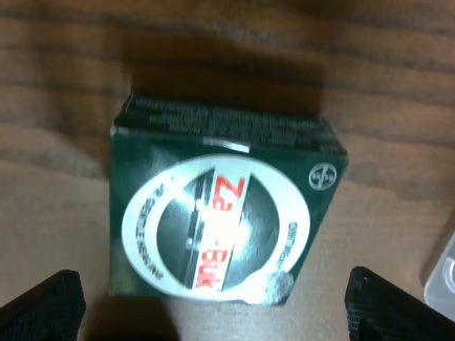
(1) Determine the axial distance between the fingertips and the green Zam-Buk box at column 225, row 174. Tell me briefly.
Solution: Around 0.9 cm to go.
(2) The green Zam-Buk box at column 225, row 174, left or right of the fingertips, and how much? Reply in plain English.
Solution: 0.6 cm right to line up with the green Zam-Buk box at column 225, row 174.
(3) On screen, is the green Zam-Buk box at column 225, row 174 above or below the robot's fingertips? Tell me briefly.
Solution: In the picture, the green Zam-Buk box at column 225, row 174 is above the robot's fingertips.
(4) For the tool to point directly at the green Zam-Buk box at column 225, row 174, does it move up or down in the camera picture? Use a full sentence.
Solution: It has to go up to point at the green Zam-Buk box at column 225, row 174.
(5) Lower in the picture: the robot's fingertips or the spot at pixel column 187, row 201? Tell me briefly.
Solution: The robot's fingertips are lower in the picture.
